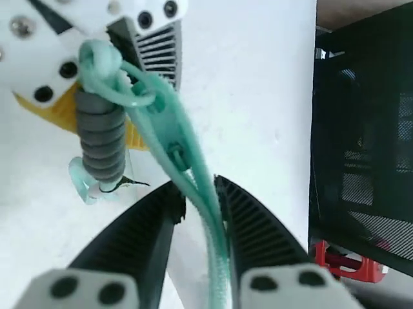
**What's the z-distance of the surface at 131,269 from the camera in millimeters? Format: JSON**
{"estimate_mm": 83}

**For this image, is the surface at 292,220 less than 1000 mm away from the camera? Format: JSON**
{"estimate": true}

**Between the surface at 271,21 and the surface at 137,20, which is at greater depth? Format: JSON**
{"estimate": "surface at 271,21"}

